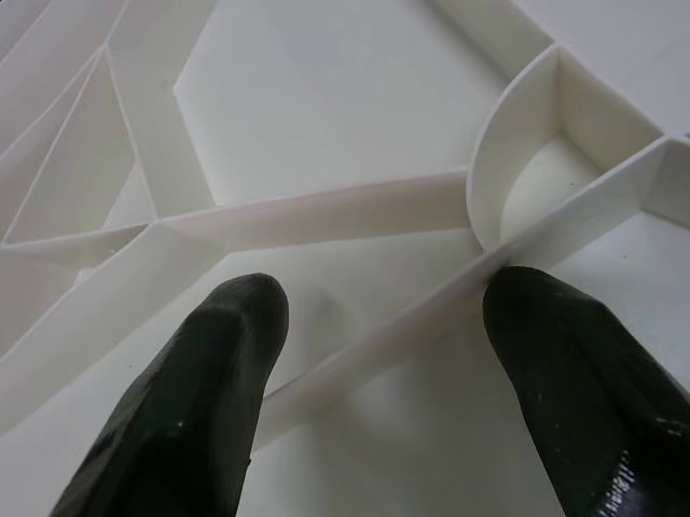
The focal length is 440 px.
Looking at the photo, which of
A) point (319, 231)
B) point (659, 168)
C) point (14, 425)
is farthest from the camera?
point (14, 425)

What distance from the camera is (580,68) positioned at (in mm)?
91

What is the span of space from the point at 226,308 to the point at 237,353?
11mm

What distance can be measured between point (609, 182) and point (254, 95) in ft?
0.421

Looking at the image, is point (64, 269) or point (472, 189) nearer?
point (472, 189)

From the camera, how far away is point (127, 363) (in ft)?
0.516

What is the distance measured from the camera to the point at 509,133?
3.99 inches

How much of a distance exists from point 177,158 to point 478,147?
11.4 centimetres

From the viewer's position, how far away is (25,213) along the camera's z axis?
17.5 centimetres

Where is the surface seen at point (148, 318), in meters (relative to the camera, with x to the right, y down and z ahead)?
(-0.073, 0.022, 0.156)

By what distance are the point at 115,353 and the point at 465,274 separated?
13.2 cm

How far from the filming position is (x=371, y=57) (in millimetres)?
148

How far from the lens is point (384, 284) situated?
4.80 inches

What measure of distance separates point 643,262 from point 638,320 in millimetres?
13

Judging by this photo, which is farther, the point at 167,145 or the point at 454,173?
the point at 167,145

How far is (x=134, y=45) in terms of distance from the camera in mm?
182

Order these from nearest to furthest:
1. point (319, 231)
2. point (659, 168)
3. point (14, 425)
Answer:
point (659, 168) → point (319, 231) → point (14, 425)

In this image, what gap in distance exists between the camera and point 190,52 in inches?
7.71

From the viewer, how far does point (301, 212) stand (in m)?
0.124

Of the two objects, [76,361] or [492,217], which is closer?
[492,217]

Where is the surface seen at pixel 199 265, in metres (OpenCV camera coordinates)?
(-0.051, 0.003, 0.148)

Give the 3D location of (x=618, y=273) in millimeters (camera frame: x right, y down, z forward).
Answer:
(60, 4, 100)

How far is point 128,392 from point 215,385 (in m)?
0.015
